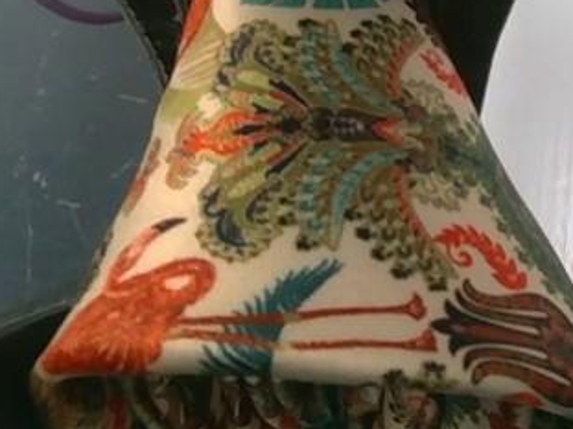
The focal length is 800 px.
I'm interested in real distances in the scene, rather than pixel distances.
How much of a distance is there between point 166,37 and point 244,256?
0.146 ft

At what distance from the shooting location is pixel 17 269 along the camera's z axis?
20.35 inches

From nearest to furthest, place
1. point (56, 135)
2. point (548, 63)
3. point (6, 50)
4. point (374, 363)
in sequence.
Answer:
point (374, 363), point (548, 63), point (56, 135), point (6, 50)

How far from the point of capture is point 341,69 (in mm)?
83

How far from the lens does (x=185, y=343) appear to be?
0.233ft

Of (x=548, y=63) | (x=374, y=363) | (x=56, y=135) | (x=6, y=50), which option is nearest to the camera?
(x=374, y=363)

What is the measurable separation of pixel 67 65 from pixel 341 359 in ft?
1.721

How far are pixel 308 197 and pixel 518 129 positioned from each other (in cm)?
27.6

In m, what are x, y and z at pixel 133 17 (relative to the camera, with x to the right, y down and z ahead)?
(-0.020, -0.026, 0.107)

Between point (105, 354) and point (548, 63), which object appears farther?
point (548, 63)

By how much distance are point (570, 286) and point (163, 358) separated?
0.044m

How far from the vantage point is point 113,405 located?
3.83 inches

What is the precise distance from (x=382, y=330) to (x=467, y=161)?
2.4 cm

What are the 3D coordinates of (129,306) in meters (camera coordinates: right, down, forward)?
(-0.014, 0.008, 0.076)

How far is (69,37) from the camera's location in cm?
56.5

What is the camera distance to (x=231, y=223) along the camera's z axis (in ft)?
0.250

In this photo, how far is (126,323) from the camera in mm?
75

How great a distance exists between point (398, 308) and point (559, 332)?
0.056ft

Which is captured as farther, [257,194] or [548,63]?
[548,63]

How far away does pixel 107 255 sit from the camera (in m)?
0.085

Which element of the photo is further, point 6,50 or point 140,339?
point 6,50

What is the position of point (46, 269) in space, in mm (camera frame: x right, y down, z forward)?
(-138, 31, 499)

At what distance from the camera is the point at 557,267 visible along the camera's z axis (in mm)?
85
